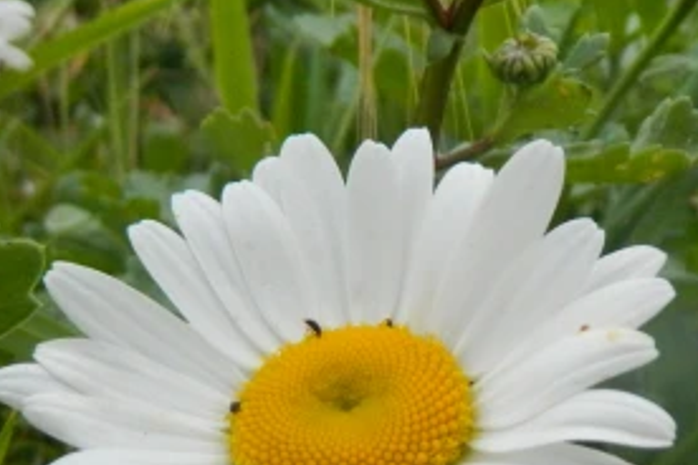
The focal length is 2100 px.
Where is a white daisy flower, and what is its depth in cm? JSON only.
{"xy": [347, 408], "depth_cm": 17.3}
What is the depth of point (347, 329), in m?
0.178
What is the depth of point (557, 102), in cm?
18.7
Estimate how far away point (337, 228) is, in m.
0.179
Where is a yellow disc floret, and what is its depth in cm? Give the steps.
Position in the image: (352, 423)
Opposite edges: (231, 456), (469, 392)
Span in pixels = sqrt((469 - 231)^2 + (456 - 392)^2) = 246 px
Real span ≈ 2.0 cm
Distance from the camera = focal length * real span / span in pixels = 2100 * 2.0 / 246 = 17.1 cm
